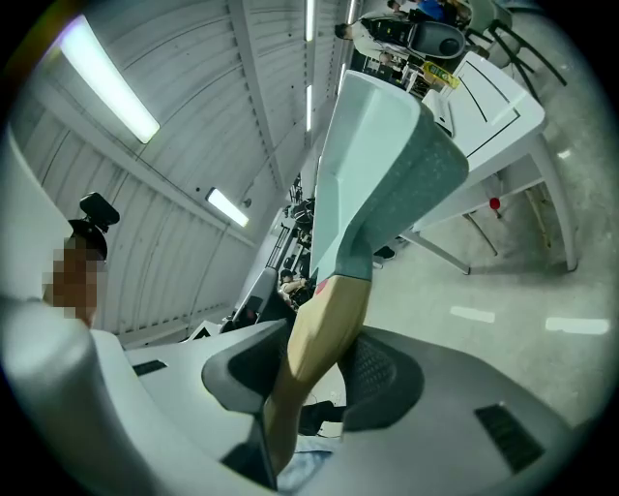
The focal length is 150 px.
**Question:** Which one is closer up, pixel <227, 248> or pixel <209, 270>?
**Answer:** pixel <209, 270>

**Question:** Who is nearer to the camera, pixel <267, 211> or pixel <408, 266>?
**Answer:** pixel <408, 266>

**Question:** Give the depth of pixel <276, 187> relative to the camera.
**Answer:** approximately 4.48 m

**Question:** I want to know how far pixel <257, 163> is from the camera.
**Answer:** approximately 2.97 m

